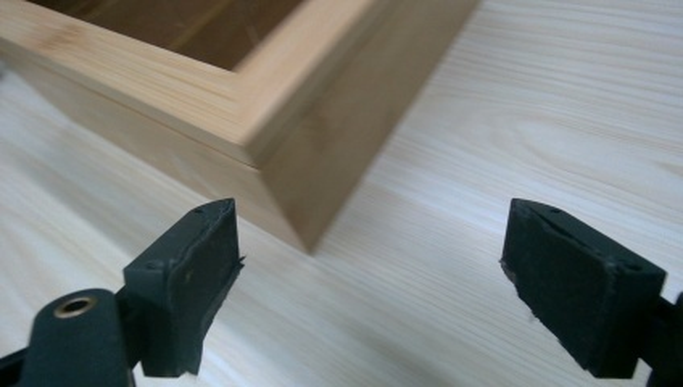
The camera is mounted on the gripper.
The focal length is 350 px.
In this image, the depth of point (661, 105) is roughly 18.6 centimeters.
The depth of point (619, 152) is 17.6 centimeters.
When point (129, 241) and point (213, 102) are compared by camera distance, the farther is point (129, 241).
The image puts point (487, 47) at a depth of 23.2 centimeters.
